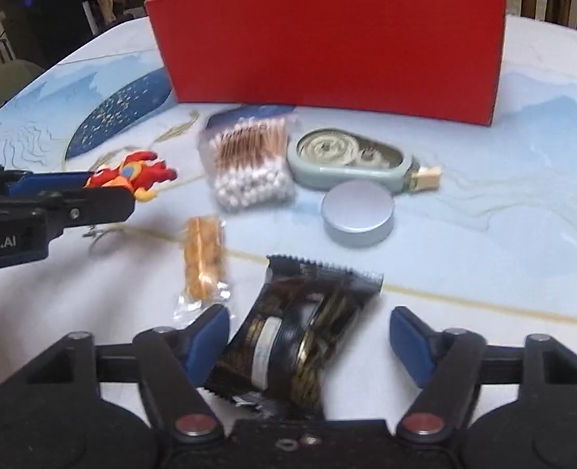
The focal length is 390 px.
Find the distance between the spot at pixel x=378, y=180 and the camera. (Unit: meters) About 0.220 meters from the camera.
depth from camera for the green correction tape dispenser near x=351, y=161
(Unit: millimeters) Close to 230 millimeters.
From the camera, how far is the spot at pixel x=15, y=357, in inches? I'd say 7.4 inches.
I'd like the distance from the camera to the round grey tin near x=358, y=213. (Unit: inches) The depth is 7.9 inches.
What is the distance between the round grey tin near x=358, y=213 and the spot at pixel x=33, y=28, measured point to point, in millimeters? I get 2420 millimeters.
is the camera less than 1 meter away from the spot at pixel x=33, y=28 No
